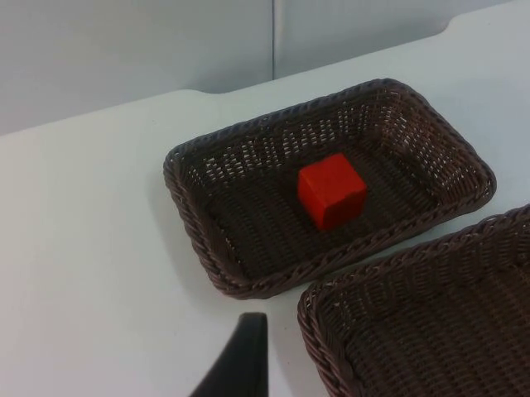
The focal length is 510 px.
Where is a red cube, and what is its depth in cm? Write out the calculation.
Location: (332, 190)
Edge pixels: (317, 162), (347, 221)
Apparent size = sqrt((347 - 317)**2 + (221 - 162)**2) = 66 px
Real size ~ 6.7 cm
Distance from the camera = focal length * real size / apparent size = 510 * 6.7 / 66 = 51.8 cm
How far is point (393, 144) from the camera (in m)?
0.586
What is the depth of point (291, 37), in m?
0.683
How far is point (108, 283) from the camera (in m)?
0.505
